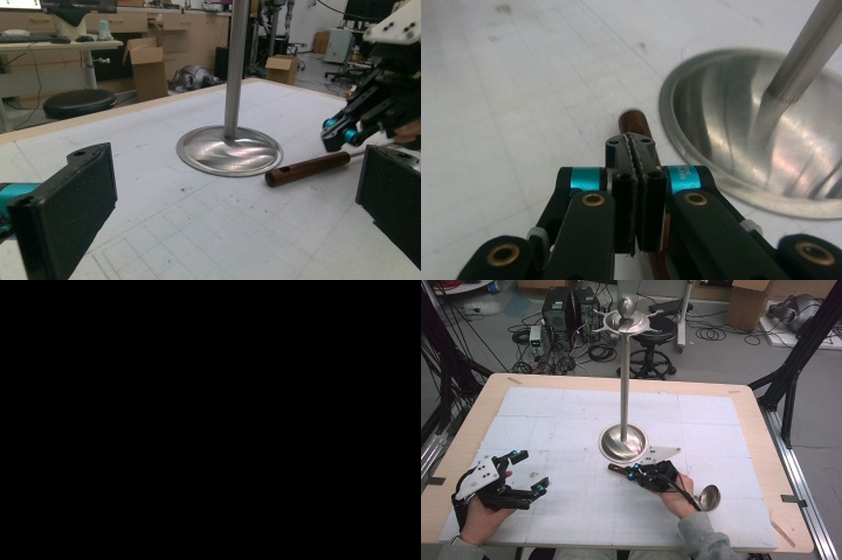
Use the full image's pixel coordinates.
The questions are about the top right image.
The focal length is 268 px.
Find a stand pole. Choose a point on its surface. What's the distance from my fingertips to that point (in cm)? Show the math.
Where the fingertips would meet: at (620, 162), depth ≈ 11.2 cm
Stand pole: at (798, 68), depth ≈ 14.5 cm
Forward = object depth − fingertip depth = 14.5 − 11.2 = 3.3 cm
Right of the fingertips ≈ 10.0 cm
Down from the fingertips ≈ -5.0 cm
Straight-line distance = √(forward² + right² + down²) = √(3.3² + 10.0² + (-5.0)²) = 11.7 cm
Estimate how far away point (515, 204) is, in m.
0.14
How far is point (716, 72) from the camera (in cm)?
19.8
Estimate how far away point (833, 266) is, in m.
0.05
